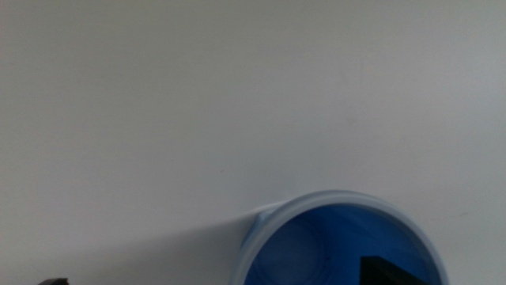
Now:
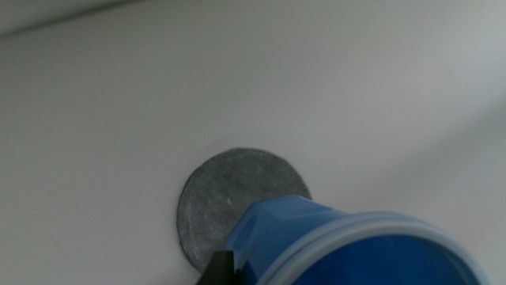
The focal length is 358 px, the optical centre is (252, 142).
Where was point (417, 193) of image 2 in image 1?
out of view
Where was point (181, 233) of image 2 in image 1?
out of view
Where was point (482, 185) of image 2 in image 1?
out of view
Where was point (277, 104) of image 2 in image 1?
out of view
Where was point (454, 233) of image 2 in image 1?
out of view
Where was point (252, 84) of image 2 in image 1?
out of view
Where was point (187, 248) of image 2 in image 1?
out of view
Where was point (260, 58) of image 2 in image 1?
out of view
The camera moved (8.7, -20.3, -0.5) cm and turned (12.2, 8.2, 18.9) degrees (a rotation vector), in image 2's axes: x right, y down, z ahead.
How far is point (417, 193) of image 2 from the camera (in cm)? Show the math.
Same point in image 1: out of view, so can't triangulate
Depth by eye ≈ 27.7 cm
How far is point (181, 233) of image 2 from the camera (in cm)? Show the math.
Same point in image 1: out of view, so can't triangulate
Depth by eye ≈ 22.7 cm
